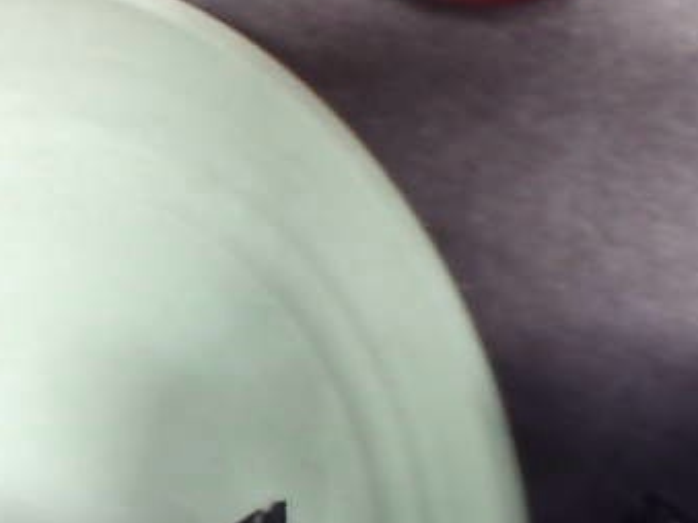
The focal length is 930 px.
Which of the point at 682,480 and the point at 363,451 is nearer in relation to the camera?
the point at 682,480

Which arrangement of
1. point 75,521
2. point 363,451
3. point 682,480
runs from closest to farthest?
point 682,480
point 363,451
point 75,521

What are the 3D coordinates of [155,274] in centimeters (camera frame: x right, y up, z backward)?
(-3.3, -0.3, -16.9)

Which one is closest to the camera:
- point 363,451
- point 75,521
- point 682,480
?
point 682,480

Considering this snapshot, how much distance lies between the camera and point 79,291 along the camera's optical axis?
0.176 metres

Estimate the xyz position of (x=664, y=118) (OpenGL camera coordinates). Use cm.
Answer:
(4.7, 2.1, -13.7)

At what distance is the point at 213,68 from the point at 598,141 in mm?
61

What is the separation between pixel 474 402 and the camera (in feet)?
0.444

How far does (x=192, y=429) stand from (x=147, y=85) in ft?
0.188

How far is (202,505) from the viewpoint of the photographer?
0.159 m

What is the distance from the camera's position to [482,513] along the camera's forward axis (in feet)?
0.435

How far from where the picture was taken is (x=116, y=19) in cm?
15.8

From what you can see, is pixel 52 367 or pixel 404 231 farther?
pixel 52 367

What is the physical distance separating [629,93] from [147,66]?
0.076 metres

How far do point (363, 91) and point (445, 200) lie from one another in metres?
0.024

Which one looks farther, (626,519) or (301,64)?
(301,64)

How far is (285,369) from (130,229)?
3.9 cm

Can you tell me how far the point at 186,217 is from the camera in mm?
166

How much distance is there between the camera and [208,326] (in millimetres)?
164

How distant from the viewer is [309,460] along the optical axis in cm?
15.3

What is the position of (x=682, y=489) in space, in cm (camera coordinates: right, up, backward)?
(4.8, -3.3, -12.8)

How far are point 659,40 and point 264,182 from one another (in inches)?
2.57

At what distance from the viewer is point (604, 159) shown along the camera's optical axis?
5.51 inches
